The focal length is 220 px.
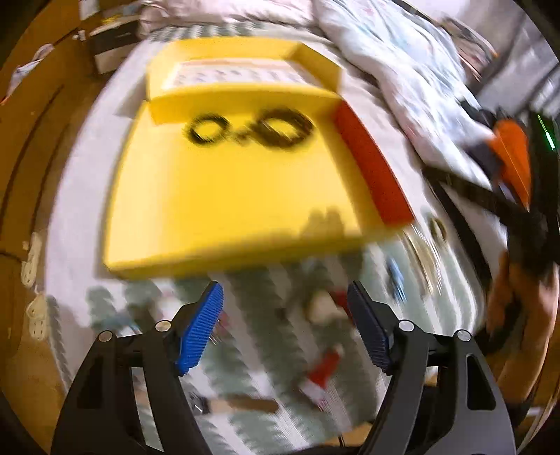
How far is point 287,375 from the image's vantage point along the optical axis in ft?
0.643

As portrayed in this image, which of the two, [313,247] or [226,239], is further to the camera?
[226,239]

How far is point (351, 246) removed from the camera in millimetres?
232

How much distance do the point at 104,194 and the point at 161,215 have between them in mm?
101

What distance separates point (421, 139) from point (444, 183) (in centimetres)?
29.0

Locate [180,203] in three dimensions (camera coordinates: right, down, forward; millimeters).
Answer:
(-120, -29, 235)

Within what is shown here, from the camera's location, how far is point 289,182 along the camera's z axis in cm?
27.2

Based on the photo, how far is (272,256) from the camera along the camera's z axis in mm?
204

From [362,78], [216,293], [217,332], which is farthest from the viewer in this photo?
[362,78]

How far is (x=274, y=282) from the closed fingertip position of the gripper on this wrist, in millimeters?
105

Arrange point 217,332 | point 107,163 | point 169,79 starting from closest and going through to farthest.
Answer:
point 217,332 → point 107,163 → point 169,79

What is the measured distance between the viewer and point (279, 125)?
1.054 feet

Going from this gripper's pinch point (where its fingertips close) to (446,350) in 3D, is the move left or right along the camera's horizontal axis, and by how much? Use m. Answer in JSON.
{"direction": "right", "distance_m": 0.063}

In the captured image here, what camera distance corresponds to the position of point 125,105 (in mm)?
278

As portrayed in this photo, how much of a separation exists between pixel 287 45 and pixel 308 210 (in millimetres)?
472

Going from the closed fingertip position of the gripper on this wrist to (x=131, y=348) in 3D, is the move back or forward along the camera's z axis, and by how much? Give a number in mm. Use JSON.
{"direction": "back", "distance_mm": 72}

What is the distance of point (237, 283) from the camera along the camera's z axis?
226mm

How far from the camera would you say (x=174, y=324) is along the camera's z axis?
75 millimetres

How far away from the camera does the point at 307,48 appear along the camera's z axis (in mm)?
383

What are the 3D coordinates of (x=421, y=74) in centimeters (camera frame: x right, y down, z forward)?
(55.8, -61.3, 56.1)

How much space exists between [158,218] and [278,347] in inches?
7.81

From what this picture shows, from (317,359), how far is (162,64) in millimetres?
511

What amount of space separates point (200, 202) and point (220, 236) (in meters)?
0.051

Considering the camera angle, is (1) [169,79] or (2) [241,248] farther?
(1) [169,79]

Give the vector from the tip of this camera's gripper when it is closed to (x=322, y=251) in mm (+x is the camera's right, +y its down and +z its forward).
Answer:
(43, -10, 94)

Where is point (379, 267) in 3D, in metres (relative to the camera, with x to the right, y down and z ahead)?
(0.126, 0.051, 0.254)

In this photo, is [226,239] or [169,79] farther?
[169,79]
